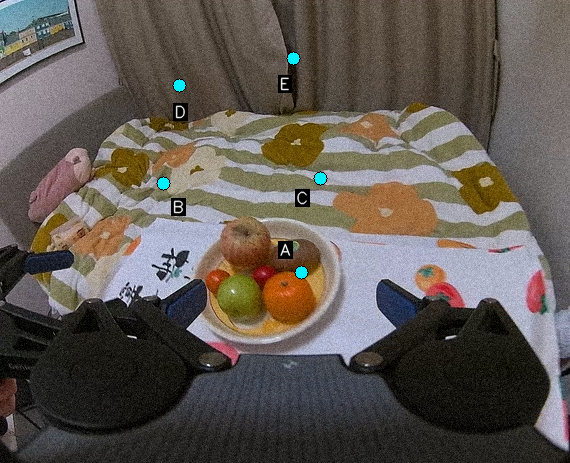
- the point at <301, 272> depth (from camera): 0.35 meters
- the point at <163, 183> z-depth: 0.97 meters
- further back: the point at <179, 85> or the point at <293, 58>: the point at <179, 85>
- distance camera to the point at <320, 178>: 0.83 meters
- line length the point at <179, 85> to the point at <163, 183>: 0.77 meters
